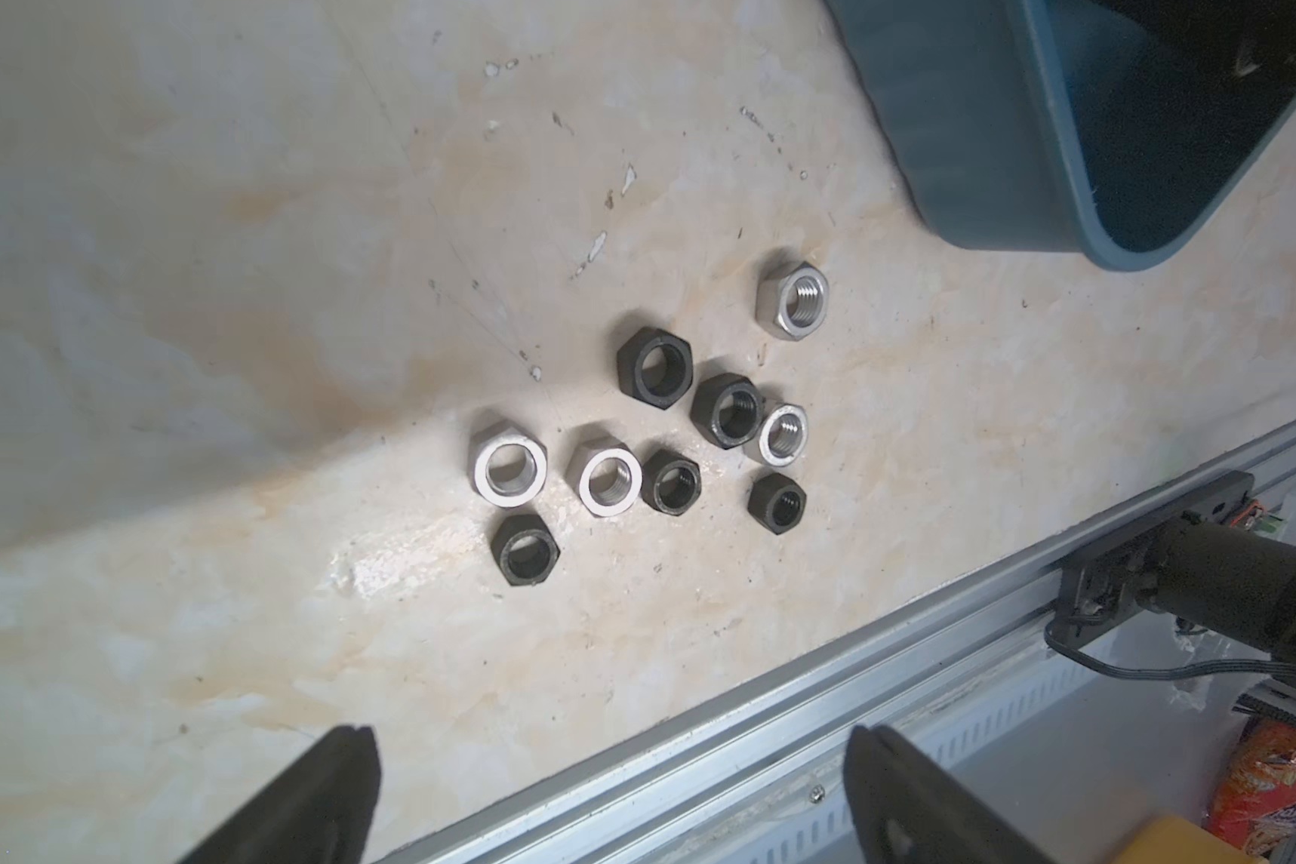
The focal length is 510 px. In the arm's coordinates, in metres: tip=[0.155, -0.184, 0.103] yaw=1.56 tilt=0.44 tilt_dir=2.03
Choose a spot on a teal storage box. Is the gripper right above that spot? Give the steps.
Teal storage box: at (992, 169)
Where the gripper would land: (499, 546)
Offset right in the image ~ 0.152 m
Offset up in the image ~ 0.112 m
Image right, in the arm's axes = (cos(yaw), sin(yaw)) = (cos(1.56), sin(1.56)) = (0.011, 1.000)
Image up, in the arm's axes = (-sin(yaw), cos(yaw)) = (-1.000, 0.011)
Move = offset right * image right + offset up * image up = 0.152 * (0.011, 1.000) + 0.112 * (-1.000, 0.011) = (-0.110, 0.153) m
Target = tip + move = (0.155, -0.184) + (-0.110, 0.153) = (0.045, -0.031) m
Distance to move = sqrt((-0.110)**2 + 0.153**2) = 0.188 m
Lined up (within 0.02 m)? 0.188 >= 0.02, so no
